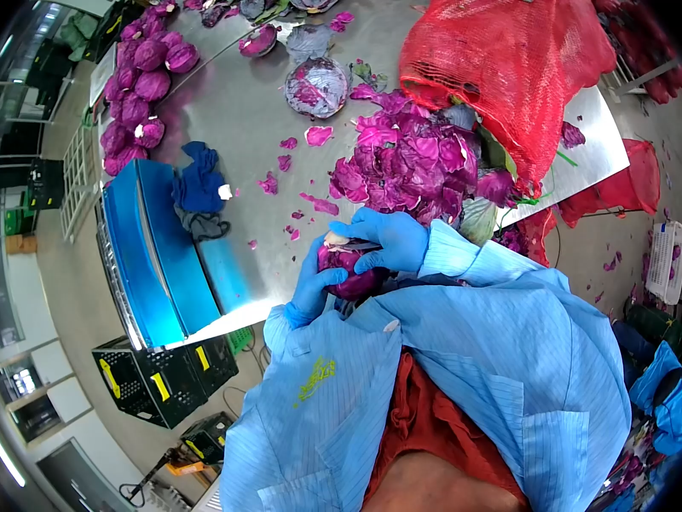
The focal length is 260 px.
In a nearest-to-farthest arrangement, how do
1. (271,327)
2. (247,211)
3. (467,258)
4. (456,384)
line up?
1. (456,384)
2. (467,258)
3. (271,327)
4. (247,211)

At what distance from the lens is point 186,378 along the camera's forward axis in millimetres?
944

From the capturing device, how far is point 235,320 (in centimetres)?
66.6

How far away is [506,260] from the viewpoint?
316 mm

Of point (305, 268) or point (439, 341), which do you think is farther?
point (305, 268)

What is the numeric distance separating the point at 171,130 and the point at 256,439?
0.864m

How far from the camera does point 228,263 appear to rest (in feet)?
2.099

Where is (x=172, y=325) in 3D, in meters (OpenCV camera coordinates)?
(-0.393, 0.162, 0.507)

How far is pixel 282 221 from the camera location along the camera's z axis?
0.594m

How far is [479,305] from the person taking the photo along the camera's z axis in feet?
0.838

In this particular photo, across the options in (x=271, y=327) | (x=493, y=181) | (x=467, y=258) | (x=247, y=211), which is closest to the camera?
(x=467, y=258)

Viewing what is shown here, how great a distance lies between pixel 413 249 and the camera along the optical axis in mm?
327

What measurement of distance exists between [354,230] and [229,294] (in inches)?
17.95

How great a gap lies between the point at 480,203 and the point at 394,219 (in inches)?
11.45

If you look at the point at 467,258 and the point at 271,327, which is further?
the point at 271,327

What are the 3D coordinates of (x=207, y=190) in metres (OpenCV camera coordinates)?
(-0.341, -0.169, 0.595)

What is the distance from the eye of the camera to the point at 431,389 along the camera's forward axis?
0.189m

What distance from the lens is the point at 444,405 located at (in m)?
0.161

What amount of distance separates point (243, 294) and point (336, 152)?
0.417m

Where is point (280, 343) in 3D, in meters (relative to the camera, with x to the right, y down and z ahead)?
(-0.093, 0.136, 0.383)

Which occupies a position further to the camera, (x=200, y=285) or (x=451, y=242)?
(x=200, y=285)

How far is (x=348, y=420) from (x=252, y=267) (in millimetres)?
504

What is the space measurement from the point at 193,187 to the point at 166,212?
0.381 feet
